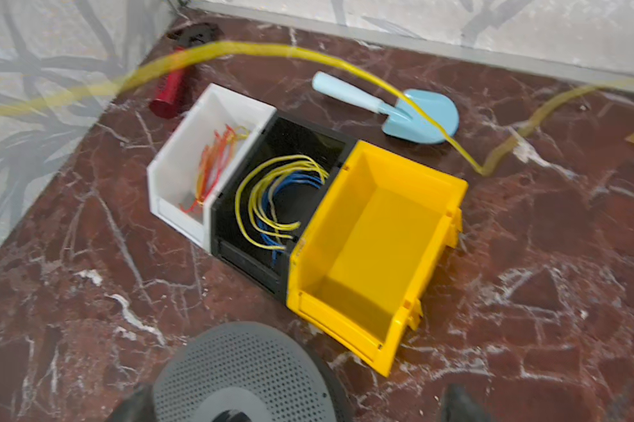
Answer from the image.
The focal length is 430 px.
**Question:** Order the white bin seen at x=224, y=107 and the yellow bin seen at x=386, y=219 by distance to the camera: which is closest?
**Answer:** The yellow bin

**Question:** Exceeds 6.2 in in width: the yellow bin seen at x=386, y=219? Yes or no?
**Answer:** No

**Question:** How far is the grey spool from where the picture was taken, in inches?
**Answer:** ~16 in

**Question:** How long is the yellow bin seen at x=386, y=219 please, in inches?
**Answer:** ~7 in

